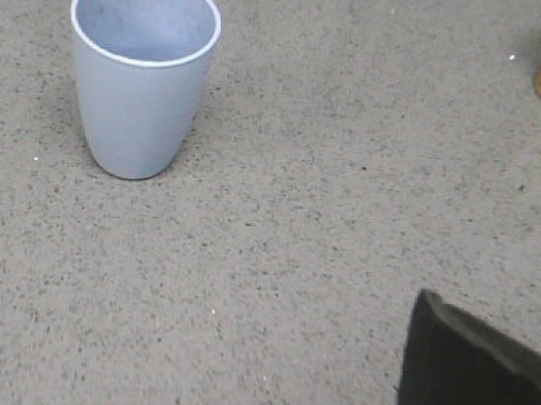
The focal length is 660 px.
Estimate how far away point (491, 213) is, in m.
0.42
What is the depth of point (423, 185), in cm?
43.3
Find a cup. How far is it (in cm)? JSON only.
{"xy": [148, 27], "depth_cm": 38.9}
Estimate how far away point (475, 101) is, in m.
0.49
